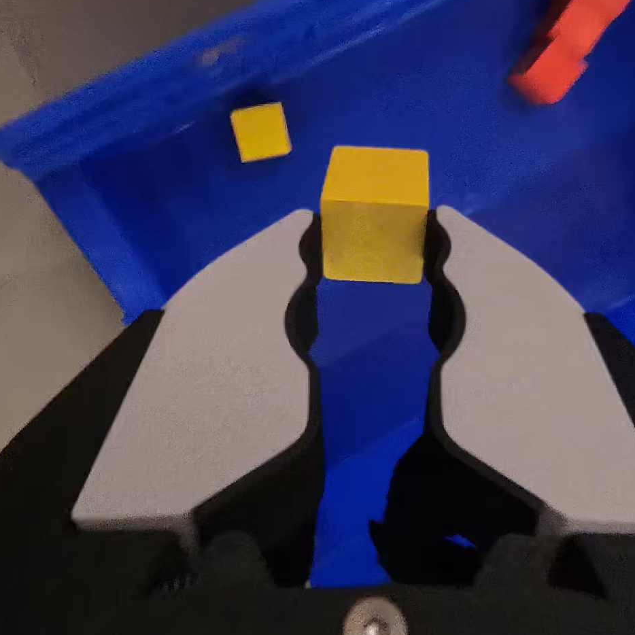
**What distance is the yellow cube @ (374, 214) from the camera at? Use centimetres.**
About 12.5 cm.

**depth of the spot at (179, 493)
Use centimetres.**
About 7.0 cm.

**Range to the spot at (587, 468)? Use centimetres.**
About 6.8 cm.

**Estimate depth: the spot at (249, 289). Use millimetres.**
About 100 mm.

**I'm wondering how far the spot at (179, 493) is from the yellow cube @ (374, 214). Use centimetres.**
About 7.6 cm.

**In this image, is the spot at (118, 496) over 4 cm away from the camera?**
Yes.

